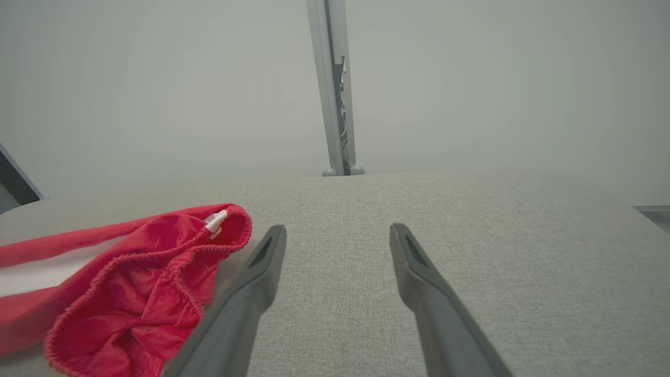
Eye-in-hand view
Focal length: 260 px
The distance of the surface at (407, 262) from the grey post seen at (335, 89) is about 0.600 m.
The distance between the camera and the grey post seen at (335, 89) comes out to 0.605 m.
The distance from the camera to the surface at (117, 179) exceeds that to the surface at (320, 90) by 0.169 m.
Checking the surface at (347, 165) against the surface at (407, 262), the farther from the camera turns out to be the surface at (347, 165).
